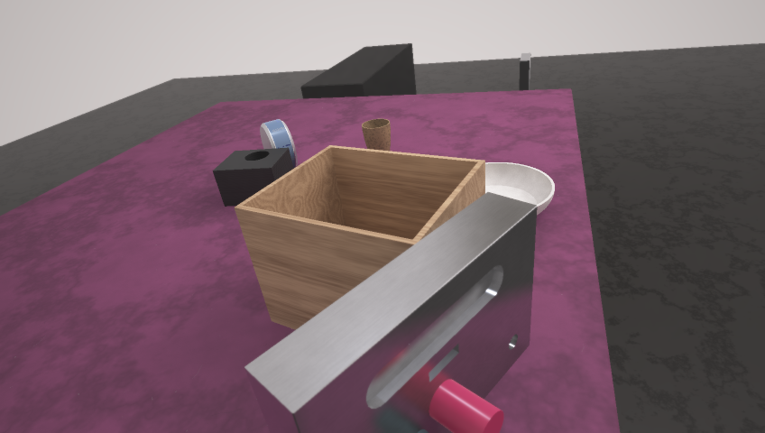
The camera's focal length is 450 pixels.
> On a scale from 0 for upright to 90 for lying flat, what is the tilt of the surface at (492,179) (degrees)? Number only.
45
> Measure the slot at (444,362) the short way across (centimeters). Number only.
0.8
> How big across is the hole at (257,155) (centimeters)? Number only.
3.6
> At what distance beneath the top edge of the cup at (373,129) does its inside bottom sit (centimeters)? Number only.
4.7
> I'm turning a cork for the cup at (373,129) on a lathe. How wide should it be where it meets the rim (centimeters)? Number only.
4.4
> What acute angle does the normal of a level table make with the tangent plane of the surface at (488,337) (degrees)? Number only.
0
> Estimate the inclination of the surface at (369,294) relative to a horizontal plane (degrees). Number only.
0
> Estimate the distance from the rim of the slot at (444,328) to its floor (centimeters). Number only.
0.7
